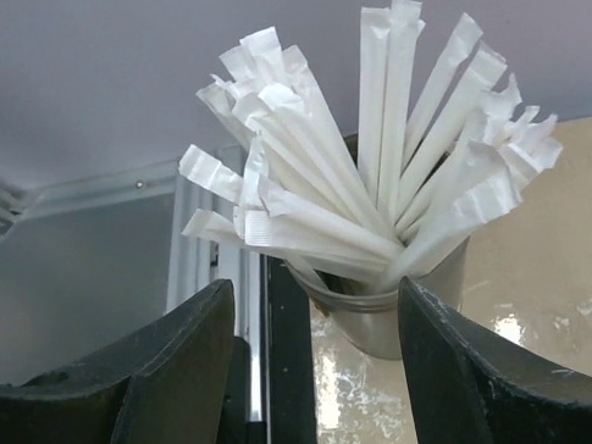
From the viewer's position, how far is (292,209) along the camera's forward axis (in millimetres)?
194

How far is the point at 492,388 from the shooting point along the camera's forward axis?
0.067 m

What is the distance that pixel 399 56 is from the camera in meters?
0.230

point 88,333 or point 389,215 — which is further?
point 88,333

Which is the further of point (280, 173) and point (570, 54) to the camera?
point (570, 54)

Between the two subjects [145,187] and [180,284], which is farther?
[145,187]

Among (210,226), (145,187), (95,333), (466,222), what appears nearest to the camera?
(466,222)

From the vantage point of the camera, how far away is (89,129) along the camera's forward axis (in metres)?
0.462

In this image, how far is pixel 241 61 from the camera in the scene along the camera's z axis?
230mm

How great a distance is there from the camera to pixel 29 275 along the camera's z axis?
1.621 ft

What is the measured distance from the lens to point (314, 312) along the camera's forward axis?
1.317ft

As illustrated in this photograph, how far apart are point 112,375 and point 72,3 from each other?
1.137ft

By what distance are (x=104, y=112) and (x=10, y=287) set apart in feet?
0.681

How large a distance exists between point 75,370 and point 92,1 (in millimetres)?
337

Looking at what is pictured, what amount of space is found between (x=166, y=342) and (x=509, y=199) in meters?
0.127

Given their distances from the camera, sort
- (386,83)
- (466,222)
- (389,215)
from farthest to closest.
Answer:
1. (389,215)
2. (386,83)
3. (466,222)

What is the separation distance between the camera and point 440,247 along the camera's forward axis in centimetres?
20.6

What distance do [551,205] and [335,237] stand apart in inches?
10.15

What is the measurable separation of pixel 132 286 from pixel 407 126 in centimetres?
31.1

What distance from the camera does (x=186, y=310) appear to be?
0.114 m

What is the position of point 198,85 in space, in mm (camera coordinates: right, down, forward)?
(-83, -116, 415)

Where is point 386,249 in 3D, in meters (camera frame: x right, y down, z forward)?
(0.046, 0.014, 0.241)

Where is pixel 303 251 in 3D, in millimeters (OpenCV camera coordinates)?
(3, 13, 211)
